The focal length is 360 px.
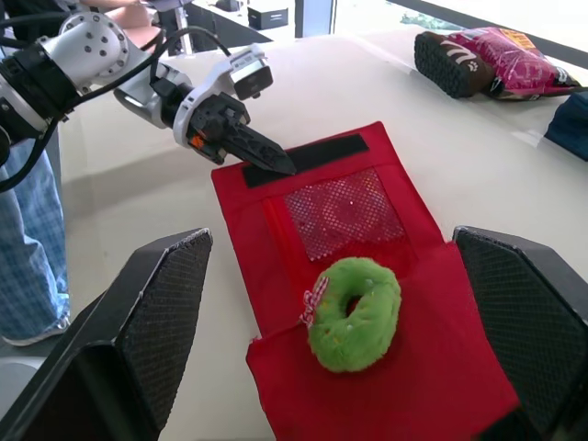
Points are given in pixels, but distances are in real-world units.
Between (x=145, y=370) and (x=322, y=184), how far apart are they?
282 mm

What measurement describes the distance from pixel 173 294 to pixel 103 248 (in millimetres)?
302

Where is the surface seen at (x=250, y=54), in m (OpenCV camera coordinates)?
(-0.044, -0.163, 0.348)

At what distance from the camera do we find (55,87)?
0.329 m

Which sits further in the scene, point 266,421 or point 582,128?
point 582,128

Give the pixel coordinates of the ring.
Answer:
[354,313]

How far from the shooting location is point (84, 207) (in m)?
0.370

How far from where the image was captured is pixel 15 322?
2.833 ft

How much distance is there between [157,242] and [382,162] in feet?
0.955

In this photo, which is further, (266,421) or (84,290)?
(84,290)

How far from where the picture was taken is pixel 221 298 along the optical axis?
285mm

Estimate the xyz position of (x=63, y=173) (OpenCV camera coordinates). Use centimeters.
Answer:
(-26.5, -5.4, 40.5)

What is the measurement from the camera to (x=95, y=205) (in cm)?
37.2

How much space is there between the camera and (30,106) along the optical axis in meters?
0.323

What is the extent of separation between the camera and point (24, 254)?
2.547 ft

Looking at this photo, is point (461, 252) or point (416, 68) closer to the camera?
point (461, 252)

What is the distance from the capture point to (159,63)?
1.148 ft

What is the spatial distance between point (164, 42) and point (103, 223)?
0.620 ft
